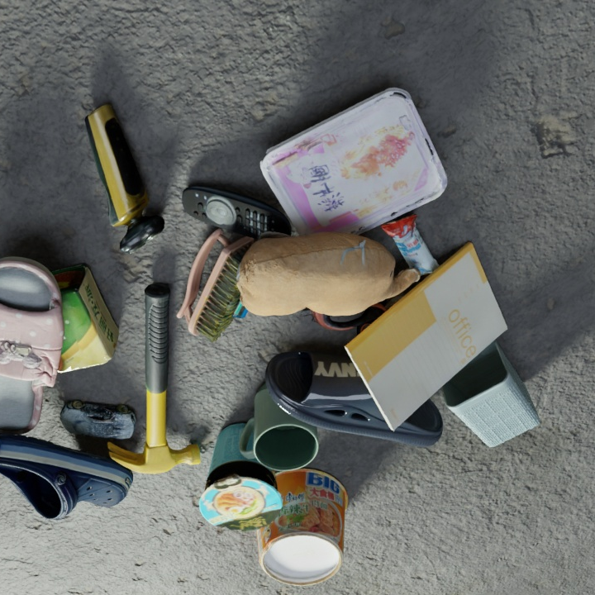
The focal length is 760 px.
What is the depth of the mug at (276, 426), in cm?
101.1
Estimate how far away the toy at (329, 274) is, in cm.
84.0
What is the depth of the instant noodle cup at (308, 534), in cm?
113.1
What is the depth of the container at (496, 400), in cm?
100.3
